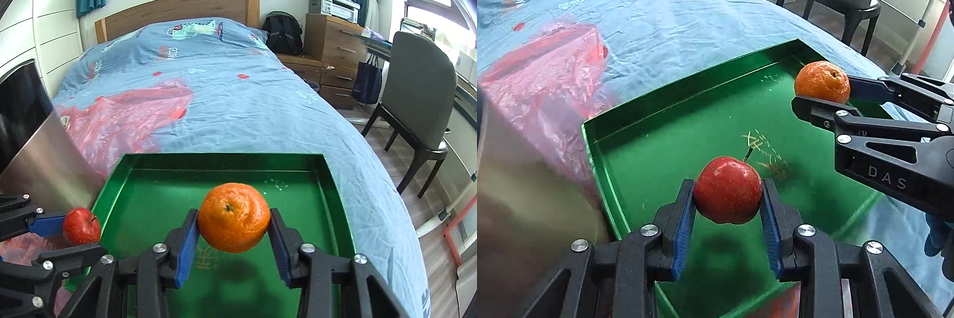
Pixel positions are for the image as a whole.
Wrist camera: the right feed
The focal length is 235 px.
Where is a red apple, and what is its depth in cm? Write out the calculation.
Position in the image: (727, 195)
Edge pixels: (694, 189), (762, 191)
Size in the image = √((762 − 694)² + (191 − 189)²) = 68 px
Physical size ≈ 3.1 cm
Distance from the camera = focal length × physical size / size in the image = 235 × 3.1 / 68 = 10.7 cm
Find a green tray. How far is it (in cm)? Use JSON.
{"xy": [656, 112], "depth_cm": 25.6}
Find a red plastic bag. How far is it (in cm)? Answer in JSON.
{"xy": [545, 74], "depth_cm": 28.1}
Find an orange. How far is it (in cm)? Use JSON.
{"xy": [822, 87], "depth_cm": 15.4}
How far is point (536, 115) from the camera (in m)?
0.208
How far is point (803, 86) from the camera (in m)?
0.164
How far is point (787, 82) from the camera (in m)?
0.298
